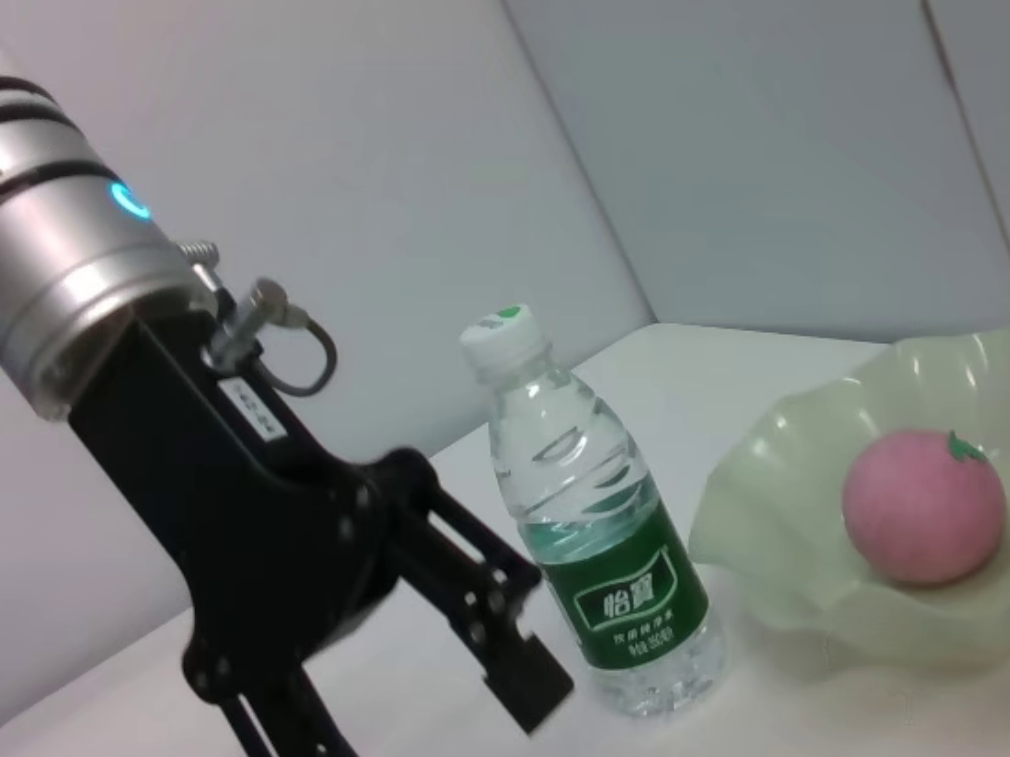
1. Between the pale green fruit plate at [808, 458] and the pink peach at [922, 504], what's the distance (inches)? No need to be exact.
Approx. 4 inches.
2. Estimate how far from the lens the pale green fruit plate is. I need it in inches. No need to be exact.
Approx. 21 inches.
